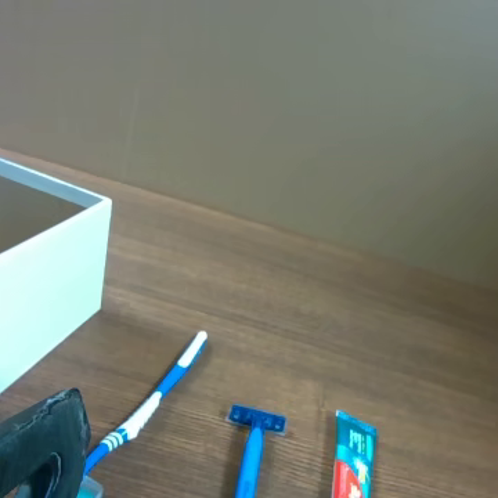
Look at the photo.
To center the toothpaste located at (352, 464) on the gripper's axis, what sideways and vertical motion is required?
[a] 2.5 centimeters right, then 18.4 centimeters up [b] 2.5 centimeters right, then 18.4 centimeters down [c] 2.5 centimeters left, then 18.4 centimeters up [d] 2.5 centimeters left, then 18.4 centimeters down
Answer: [b]
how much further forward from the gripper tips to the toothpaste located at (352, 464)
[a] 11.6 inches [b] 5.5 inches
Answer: [b]
